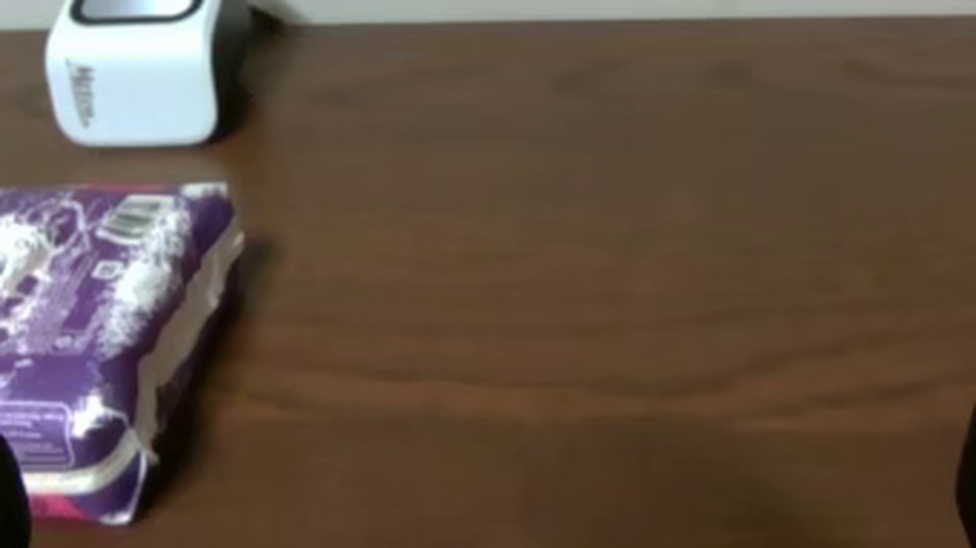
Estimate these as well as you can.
1. what is distance of the barcode located at column 142, row 210 to the camera
Round it.
34 cm
2. what sideways move puts the gripper in line with the barcode located at column 142, row 210? Round it.
left: 12 cm
